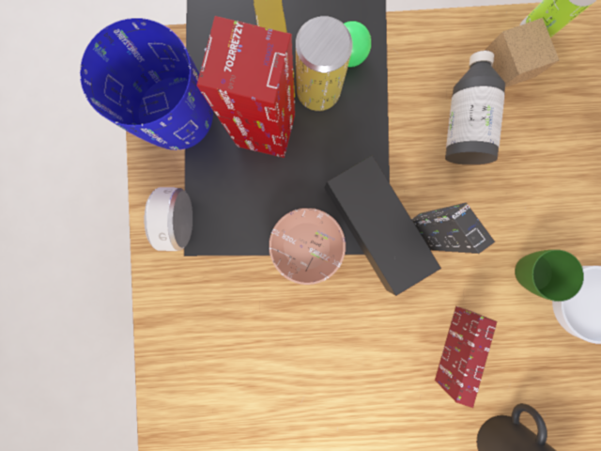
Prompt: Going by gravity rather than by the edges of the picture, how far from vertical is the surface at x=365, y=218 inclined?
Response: 90 degrees

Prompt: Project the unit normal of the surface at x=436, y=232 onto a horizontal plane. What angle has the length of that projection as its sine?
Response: 90 degrees

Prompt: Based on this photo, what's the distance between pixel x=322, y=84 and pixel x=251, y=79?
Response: 13.9 centimetres

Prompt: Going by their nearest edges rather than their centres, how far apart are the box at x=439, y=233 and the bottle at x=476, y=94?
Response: 8.2 centimetres

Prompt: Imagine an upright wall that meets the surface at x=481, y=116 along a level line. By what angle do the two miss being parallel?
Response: 77 degrees

